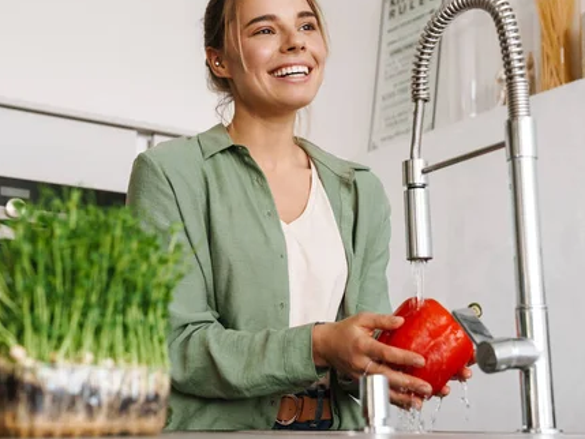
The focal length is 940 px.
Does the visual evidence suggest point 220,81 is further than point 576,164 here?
No

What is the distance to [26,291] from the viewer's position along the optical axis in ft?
2.07

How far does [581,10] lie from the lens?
2324mm

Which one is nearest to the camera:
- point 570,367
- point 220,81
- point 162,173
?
point 162,173

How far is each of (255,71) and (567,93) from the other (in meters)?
1.00

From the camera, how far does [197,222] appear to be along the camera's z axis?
4.29ft

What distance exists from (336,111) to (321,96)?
103 mm

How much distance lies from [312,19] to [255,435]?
882 millimetres

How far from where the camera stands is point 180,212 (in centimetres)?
129

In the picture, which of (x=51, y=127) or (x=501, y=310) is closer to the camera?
(x=501, y=310)

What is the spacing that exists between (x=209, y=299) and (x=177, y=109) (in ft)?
6.51

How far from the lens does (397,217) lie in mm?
2777

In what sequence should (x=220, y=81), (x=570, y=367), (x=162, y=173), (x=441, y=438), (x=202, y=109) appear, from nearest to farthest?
(x=441, y=438)
(x=162, y=173)
(x=220, y=81)
(x=570, y=367)
(x=202, y=109)

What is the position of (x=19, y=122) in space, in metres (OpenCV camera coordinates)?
(-0.79, -0.28, 2.72)

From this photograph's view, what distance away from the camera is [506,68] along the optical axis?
1051 millimetres

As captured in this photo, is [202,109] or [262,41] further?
[202,109]

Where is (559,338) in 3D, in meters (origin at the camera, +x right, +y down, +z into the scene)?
(0.61, 0.27, 2.15)

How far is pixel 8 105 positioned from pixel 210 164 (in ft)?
4.92

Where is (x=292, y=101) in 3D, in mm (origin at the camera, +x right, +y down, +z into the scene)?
(0, -185, 1469)

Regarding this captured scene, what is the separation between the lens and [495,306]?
236 cm

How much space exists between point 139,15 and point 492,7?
2.32 metres

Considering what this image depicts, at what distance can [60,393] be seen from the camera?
603 mm

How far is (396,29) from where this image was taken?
319cm
